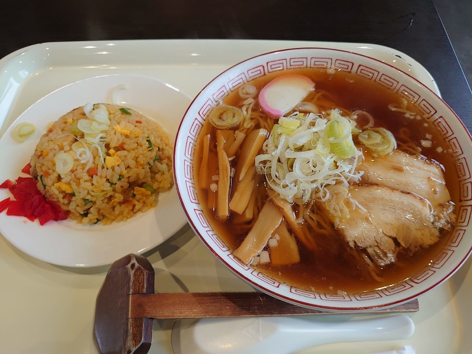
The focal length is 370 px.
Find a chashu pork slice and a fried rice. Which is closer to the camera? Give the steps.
Chashu pork slice: pixel (386, 222), depth ≈ 25.2 cm
Fried rice: pixel (103, 163), depth ≈ 32.5 cm
Depths: 25.2 < 32.5
Answer: chashu pork slice
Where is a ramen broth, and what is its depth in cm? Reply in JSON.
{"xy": [333, 248], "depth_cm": 26.0}
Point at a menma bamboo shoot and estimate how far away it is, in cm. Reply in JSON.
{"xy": [259, 232], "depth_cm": 25.9}
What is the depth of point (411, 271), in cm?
24.1
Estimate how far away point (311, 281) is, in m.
0.245
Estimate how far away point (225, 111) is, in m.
0.300
